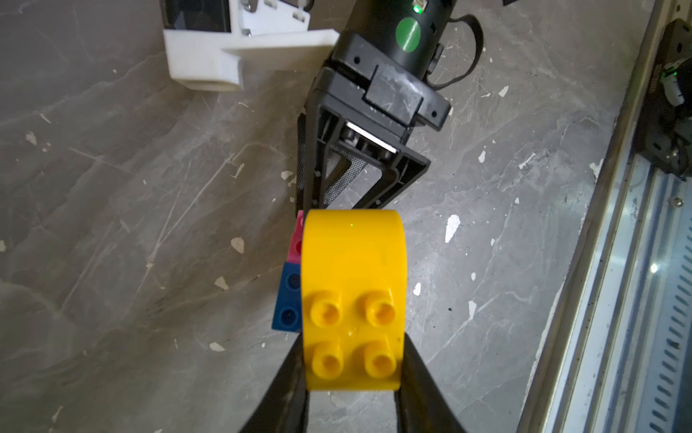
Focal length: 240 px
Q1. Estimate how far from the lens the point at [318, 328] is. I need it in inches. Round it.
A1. The depth is 3 inches.

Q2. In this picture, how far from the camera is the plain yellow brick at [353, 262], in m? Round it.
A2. Looks like 0.07 metres.

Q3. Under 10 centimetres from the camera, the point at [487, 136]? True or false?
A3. false

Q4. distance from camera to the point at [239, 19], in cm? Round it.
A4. Somewhere near 12 centimetres.

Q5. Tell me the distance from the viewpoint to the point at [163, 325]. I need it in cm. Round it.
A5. Approximately 18 centimetres.

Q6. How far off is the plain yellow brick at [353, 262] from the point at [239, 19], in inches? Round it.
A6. Roughly 5 inches.

